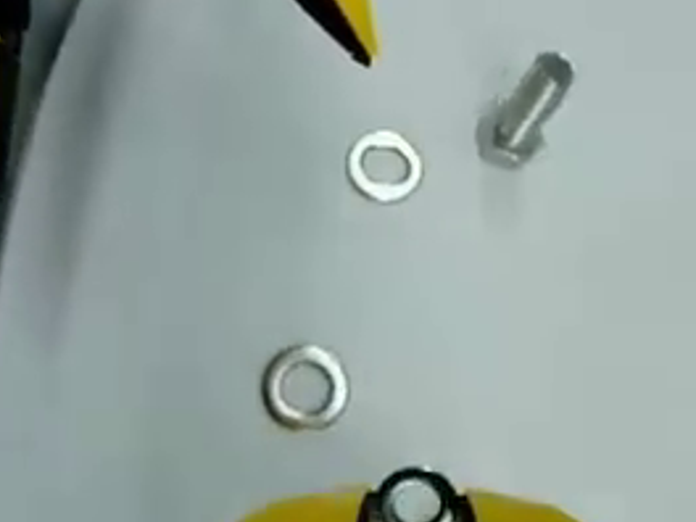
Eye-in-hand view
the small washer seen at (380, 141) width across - 3.3 cm
